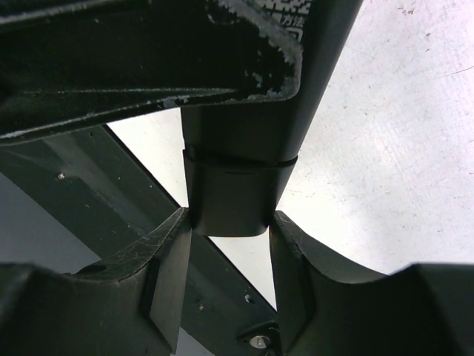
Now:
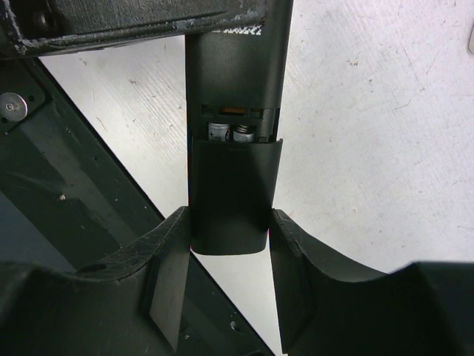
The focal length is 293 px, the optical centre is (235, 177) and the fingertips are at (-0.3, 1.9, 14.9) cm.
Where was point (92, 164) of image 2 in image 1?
[89, 140]
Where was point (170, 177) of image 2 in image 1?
[175, 155]
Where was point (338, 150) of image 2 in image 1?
[375, 125]
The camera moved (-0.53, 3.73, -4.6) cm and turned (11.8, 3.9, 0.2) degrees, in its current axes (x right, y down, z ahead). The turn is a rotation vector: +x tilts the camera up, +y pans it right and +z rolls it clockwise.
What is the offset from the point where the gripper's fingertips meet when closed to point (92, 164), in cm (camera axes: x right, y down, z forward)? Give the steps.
Match in image 1: (89, 140)
Lens distortion: small
Corrected for the turn = (89, 140) rotated by (-11.8, -3.9, -0.2) degrees = (64, 201)
Parallax in y = 201 - 164 = 37 px
Pixels from centre = 201 - 177 = 24 px
Depth = (focal length · move down - pixels from centre · move ahead) / parallax = (293 · 3.73 - 24 · (-4.6)) / 37 = (1092.89 - (-110.4)) / 37 = 1203.29 / 37 = 32.5 cm
Right of the camera = (x - centre x) · depth / focal length = (92 - 235) · 32.5 / 293 = -15.9 cm
Down from the camera = (y - centre y) · depth / focal length = (164 - 177) · 32.5 / 293 = -1.4 cm
Offset = (right, down, depth) - fingertips = (-15.9, -1.4, 32.5) - (-0.3, 1.9, 14.9) = (-15.6, -3.3, 17.6) cm
Would closing now pinch that exact spot? no
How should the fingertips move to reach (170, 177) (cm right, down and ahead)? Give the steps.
Match in image 1: (175, 155)
Lens distortion: small
Corrected for the turn = (175, 155) rotated by (-11.8, -3.9, -0.2) degrees = (153, 216)
Parallax in y = 216 - 177 = 39 px
Pixels from centre = 216 - 177 = 39 px
Depth = (focal length · move down - pixels from centre · move ahead) / parallax = (293 · 3.73 - 39 · (-4.6)) / 39 = (1092.89 - (-179.4)) / 39 = 1272.29 / 39 = 32.6 cm
Right of the camera = (x - centre x) · depth / focal length = (170 - 235) · 32.6 / 293 = -7.2 cm
Down from the camera = (y - centre y) · depth / focal length = (177 - 177) · 32.6 / 293 = 0.0 cm
Offset = (right, down, depth) - fingertips = (-7.2, 0.0, 32.6) - (-0.3, 1.9, 14.9) = (-6.9, -1.9, 17.7) cm
Would closing now pinch that exact spot? no
